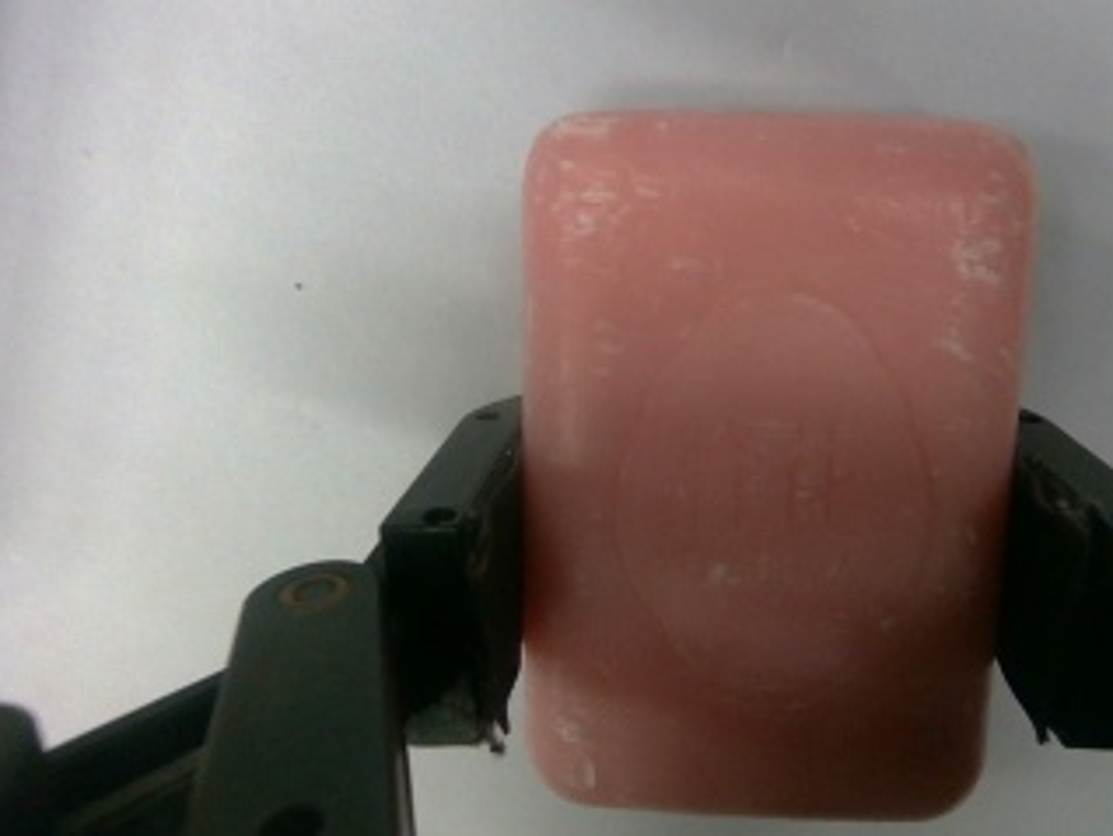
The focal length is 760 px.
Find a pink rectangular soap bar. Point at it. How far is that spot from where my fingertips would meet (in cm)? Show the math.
Where the fingertips would meet: pixel (730, 463), depth ≈ 11.2 cm
Pink rectangular soap bar: pixel (771, 456), depth ≈ 6.7 cm
Ahead = object depth − fingertip depth = 6.7 − 11.2 = -4.5 cm
Right of the fingertips ≈ 0.0 cm
Down from the fingertips ≈ -0.3 cm
Distance = √(ahead² + right² + down²) = √((-4.5)² + 0.0² + (-0.3)²) = 4.5 cm
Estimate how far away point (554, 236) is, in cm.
6.6
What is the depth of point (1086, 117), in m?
0.099
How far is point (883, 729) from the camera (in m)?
0.073
